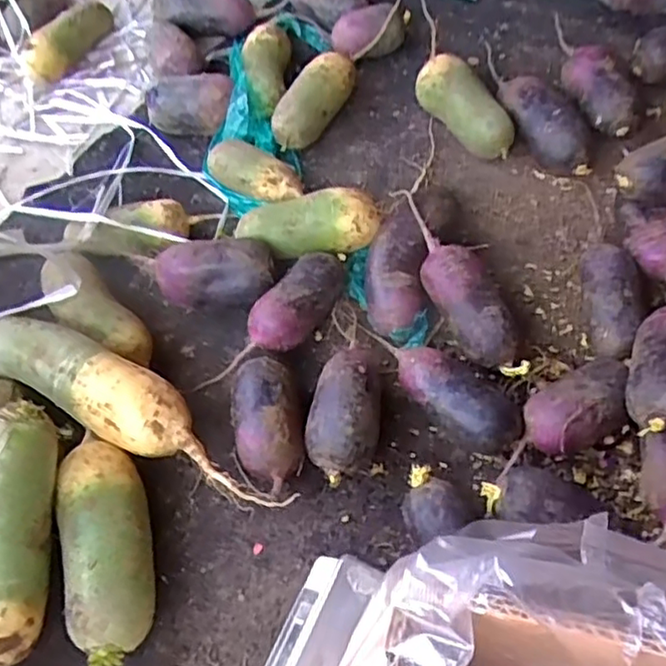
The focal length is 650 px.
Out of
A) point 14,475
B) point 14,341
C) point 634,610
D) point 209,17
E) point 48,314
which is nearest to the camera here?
point 634,610

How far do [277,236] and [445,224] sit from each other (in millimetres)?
178

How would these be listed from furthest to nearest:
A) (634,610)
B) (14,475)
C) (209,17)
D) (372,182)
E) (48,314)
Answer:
(209,17) → (372,182) → (48,314) → (14,475) → (634,610)

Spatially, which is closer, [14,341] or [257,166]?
[14,341]

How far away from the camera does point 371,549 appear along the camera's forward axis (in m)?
0.564

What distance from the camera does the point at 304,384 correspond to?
632 mm

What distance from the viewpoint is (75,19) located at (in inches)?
32.28

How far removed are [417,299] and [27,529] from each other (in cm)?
38.2

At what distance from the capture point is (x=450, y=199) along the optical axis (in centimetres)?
66.9

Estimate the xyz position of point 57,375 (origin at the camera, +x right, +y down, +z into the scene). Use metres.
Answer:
(-0.235, 0.036, 0.554)

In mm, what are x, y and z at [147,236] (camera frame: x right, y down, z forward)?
(-188, -98, 661)

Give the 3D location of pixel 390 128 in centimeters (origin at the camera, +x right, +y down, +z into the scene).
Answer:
(6.8, -24.3, 77.3)

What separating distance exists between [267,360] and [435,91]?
376mm

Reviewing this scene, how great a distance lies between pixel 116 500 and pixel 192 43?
0.560 metres

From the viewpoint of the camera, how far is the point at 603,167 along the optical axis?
711mm

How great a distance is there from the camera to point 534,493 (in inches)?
20.60

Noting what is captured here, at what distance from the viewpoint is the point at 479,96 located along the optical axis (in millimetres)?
709

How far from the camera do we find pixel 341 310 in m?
0.671

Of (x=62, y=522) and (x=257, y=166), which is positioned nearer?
(x=62, y=522)

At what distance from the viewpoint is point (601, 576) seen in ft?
0.692

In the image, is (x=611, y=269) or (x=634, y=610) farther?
(x=611, y=269)

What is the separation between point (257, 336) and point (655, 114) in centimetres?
52.6

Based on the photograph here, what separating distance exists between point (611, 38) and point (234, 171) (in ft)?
1.578
